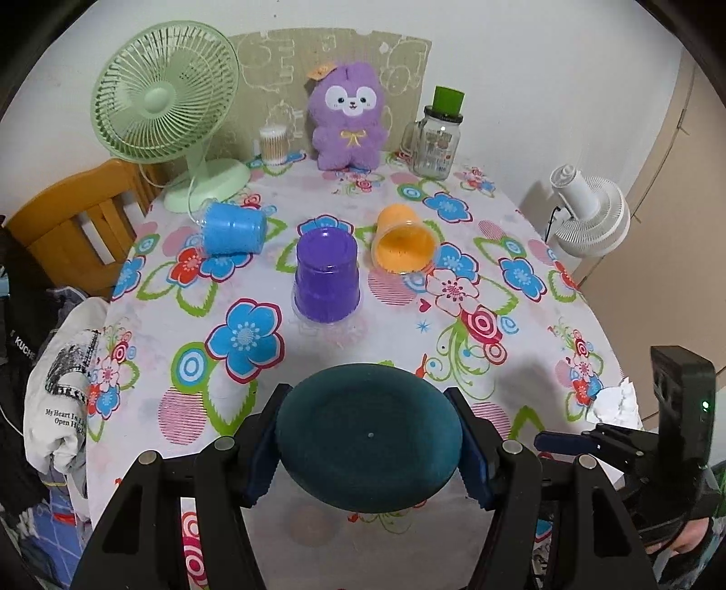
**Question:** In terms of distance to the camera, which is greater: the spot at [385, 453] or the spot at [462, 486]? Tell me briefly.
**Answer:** the spot at [462, 486]

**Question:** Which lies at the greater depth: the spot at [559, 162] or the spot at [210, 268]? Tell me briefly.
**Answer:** The farther one is the spot at [559, 162].

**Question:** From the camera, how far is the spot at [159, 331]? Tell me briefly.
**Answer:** The camera is 25.7 cm from the spot at [159, 331].

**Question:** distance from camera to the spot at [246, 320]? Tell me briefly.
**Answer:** About 27.9 cm from the camera.

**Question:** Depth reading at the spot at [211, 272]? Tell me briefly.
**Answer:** It's 31.1 cm away.

